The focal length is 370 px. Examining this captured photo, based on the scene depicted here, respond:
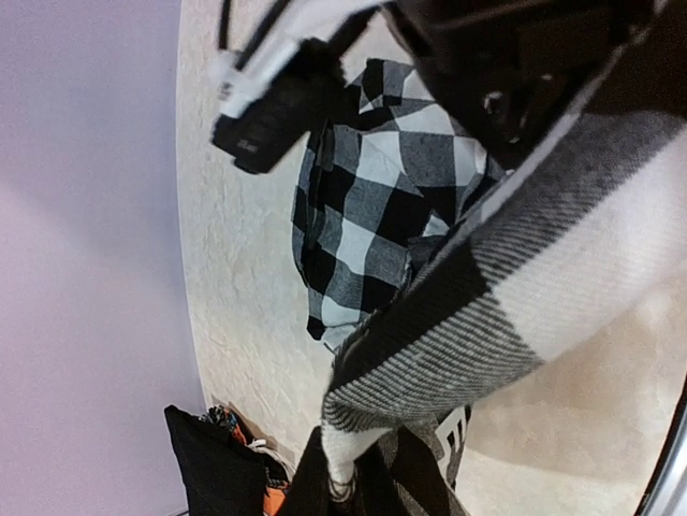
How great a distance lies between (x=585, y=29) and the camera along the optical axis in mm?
59

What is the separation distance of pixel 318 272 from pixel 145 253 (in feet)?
1.38

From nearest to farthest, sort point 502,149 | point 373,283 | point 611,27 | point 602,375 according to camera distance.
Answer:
point 611,27 → point 502,149 → point 602,375 → point 373,283

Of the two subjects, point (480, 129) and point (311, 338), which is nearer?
point (480, 129)

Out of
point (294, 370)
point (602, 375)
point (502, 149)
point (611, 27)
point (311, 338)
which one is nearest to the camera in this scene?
point (611, 27)

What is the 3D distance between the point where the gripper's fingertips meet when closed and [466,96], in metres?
0.11

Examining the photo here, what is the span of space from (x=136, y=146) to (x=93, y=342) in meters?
0.36

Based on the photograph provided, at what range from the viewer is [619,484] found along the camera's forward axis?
0.565ft

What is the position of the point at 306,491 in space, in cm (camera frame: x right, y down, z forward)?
(-0.7, 4.7, 6.2)

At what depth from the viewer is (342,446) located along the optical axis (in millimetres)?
63

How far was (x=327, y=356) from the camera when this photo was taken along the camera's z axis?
0.37 meters

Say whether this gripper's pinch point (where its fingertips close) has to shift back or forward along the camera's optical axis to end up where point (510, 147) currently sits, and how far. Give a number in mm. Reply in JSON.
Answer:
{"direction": "forward", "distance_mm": 37}

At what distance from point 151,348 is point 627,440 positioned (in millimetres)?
711

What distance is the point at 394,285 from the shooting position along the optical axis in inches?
11.14

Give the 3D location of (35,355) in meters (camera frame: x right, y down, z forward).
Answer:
(-0.520, 0.175, 0.457)

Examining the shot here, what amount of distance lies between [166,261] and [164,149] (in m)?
0.21

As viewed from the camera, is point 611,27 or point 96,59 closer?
point 611,27

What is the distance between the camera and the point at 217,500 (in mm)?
451

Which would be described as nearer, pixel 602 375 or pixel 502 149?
pixel 502 149

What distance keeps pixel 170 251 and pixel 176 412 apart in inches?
11.55

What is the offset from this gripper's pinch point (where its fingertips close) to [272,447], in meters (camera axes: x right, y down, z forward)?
(-0.105, 0.244, 0.404)

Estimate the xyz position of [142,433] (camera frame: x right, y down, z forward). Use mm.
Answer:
(-396, 361, 595)

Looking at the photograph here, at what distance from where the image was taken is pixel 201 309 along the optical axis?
0.60m

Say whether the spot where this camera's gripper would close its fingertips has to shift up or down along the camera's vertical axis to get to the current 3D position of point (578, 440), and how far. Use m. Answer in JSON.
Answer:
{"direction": "down", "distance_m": 0.080}

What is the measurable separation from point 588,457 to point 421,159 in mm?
249

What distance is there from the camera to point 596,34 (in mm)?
61

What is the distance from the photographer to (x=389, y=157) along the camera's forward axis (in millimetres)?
269
